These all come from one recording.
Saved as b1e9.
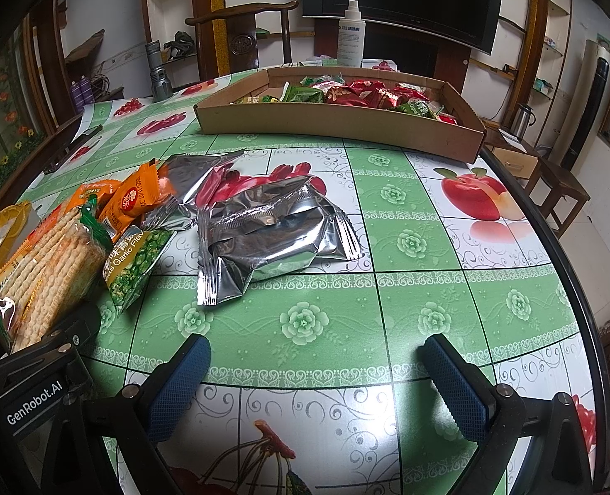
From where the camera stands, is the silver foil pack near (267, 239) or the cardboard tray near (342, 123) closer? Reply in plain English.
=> In this photo, of the silver foil pack near (267, 239) and the cardboard tray near (342, 123), the one closer to the camera is the silver foil pack.
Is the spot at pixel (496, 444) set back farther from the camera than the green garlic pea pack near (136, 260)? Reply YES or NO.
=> NO.
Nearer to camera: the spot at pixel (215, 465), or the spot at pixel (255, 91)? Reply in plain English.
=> When the spot at pixel (215, 465) and the spot at pixel (255, 91) are compared by distance to the camera, the closer is the spot at pixel (215, 465).
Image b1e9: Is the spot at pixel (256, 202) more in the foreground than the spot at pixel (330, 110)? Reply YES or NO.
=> YES.
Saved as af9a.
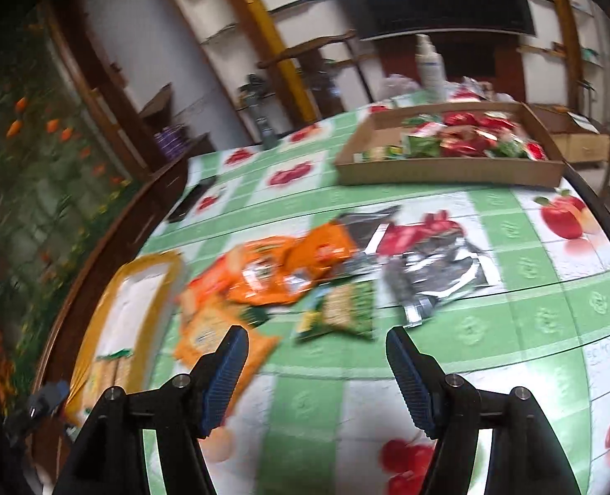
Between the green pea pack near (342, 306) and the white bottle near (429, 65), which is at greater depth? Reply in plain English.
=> From the camera's viewpoint, the farther of the green pea pack near (342, 306) and the white bottle near (429, 65) is the white bottle.
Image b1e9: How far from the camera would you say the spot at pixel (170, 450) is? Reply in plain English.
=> The camera is separated from the spot at pixel (170, 450) by 7.7 centimetres.
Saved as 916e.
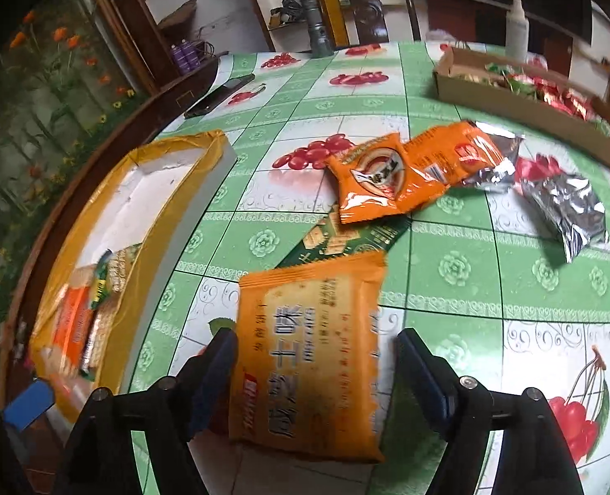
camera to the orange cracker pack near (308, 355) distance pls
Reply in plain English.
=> From where the picture was taken, the orange cracker pack near (308, 355) is about 9.8 centimetres away.
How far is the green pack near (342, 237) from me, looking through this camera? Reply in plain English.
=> Relative to the camera, the green pack near (342, 237) sits at a depth of 15.1 centimetres.
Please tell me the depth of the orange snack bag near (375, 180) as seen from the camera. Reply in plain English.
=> The distance between the lens and the orange snack bag near (375, 180) is 16.1 centimetres.
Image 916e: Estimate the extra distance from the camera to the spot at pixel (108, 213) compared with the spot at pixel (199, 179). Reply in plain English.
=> The spot at pixel (108, 213) is farther from the camera than the spot at pixel (199, 179) by 6.7 centimetres.
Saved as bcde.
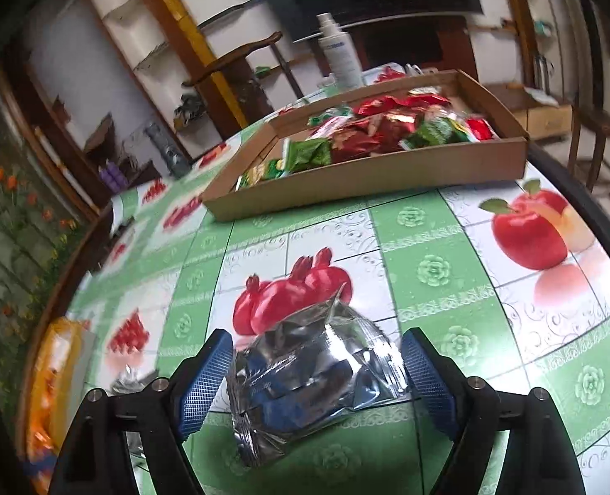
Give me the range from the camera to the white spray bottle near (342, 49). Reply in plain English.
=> The white spray bottle near (342, 49) sits 30.1 centimetres from the camera.
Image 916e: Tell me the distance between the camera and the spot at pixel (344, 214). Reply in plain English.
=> The spot at pixel (344, 214) is at a depth of 14.7 centimetres.
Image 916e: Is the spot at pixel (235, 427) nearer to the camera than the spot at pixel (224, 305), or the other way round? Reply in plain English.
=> Between the spot at pixel (235, 427) and the spot at pixel (224, 305), the nearer to the camera turns out to be the spot at pixel (235, 427).
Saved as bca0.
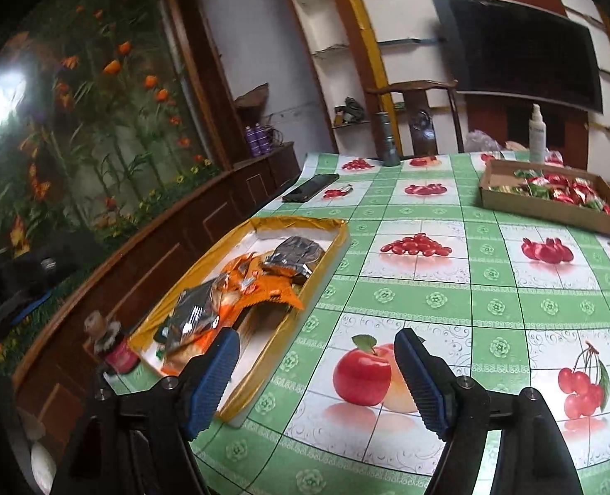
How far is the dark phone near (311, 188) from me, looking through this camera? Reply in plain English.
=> The dark phone near (311, 188) has a depth from the camera of 62.7 centimetres.
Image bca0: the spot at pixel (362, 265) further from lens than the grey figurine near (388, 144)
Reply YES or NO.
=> NO.
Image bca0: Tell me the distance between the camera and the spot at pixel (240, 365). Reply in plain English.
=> The z-distance from the camera to the spot at pixel (240, 365) is 23.8 centimetres.
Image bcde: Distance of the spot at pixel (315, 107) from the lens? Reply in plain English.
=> The picture puts the spot at pixel (315, 107) at a depth of 33.8 centimetres.
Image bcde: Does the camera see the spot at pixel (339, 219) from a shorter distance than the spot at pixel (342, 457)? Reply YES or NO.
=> NO.
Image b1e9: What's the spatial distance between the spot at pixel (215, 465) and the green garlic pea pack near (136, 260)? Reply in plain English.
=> A straight line from the spot at pixel (215, 465) to the green garlic pea pack near (136, 260) would be 10.7 centimetres long.
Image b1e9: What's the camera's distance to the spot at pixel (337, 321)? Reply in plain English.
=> The picture puts the spot at pixel (337, 321) at a depth of 12.0 centimetres.
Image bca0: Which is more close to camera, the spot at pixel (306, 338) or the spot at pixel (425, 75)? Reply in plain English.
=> Of the spot at pixel (306, 338) and the spot at pixel (425, 75), the one in front from the camera's view is the spot at pixel (306, 338).
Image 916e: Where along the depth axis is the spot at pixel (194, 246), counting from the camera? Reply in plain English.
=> As far as I can tell, the spot at pixel (194, 246) is 19.7 centimetres from the camera.
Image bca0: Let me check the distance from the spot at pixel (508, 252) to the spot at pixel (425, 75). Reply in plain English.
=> A straight line from the spot at pixel (508, 252) to the spot at pixel (425, 75) would be 155.5 centimetres long.
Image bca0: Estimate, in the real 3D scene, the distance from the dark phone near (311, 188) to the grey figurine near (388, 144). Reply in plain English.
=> The real-world distance between the dark phone near (311, 188) and the grey figurine near (388, 144) is approximately 24.6 centimetres.
